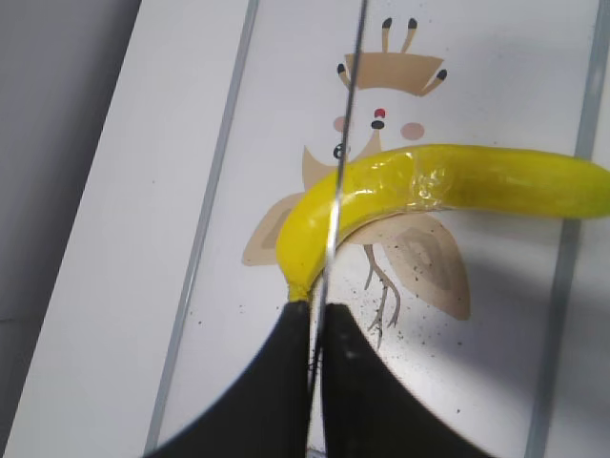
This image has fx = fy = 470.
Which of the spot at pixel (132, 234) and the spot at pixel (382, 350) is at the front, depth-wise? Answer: The spot at pixel (382, 350) is in front.
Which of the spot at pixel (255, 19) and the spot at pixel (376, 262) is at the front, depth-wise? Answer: The spot at pixel (376, 262) is in front.
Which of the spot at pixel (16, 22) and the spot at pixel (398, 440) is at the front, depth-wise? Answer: The spot at pixel (398, 440) is in front.
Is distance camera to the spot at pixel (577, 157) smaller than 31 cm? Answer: Yes
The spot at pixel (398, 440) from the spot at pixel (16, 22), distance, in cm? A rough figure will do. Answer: I get 38 cm.
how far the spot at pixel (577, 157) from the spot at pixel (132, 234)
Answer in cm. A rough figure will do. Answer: Around 28 cm, point to point.
